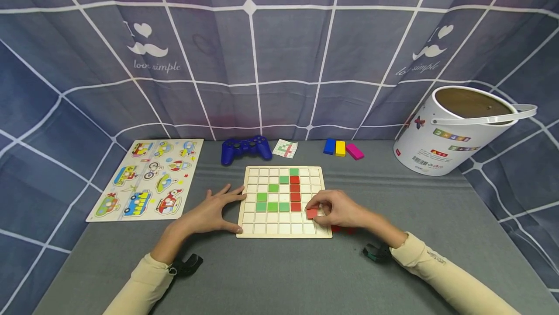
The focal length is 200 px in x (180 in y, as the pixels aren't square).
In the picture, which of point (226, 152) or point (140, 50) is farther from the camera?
point (226, 152)

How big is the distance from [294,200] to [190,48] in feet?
1.491

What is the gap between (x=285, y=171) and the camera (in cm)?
58.7

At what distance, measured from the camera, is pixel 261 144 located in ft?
1.994

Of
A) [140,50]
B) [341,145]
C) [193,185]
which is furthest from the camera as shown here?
[341,145]

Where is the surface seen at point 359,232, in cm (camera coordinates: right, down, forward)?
(18.3, 19.6, 47.6)

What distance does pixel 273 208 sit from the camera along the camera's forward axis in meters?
0.512

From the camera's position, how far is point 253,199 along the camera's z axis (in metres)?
0.527

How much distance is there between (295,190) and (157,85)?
0.468 metres

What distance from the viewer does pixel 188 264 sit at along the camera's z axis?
0.399m

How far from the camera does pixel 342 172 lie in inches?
23.33

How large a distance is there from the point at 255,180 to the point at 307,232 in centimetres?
20.6

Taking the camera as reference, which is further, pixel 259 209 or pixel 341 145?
pixel 341 145

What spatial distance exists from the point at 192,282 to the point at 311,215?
29.4 centimetres

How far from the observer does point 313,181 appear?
56.5 centimetres

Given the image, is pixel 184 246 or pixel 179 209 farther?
pixel 179 209

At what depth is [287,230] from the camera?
1.573 feet

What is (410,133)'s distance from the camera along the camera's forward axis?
57.1 cm

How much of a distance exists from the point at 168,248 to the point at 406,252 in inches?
17.02

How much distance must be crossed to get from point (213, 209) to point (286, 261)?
20.1cm

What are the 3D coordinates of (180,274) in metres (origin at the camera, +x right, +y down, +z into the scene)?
(-0.201, 0.258, 0.400)

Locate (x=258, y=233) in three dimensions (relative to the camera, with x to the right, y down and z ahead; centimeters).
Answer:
(-5.5, 19.8, 47.1)

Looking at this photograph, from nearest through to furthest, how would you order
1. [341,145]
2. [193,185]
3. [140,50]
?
[140,50] → [193,185] → [341,145]
